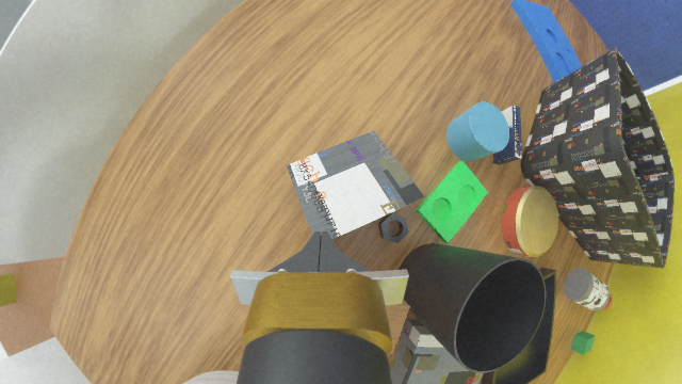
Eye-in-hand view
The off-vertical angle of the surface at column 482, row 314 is 1 deg.
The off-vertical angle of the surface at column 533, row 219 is 90 deg.
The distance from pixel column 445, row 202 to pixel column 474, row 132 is 8.1 centimeters.
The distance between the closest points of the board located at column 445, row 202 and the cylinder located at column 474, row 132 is 0.4 centimeters.
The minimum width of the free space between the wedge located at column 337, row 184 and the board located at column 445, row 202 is 1.6 centimeters.
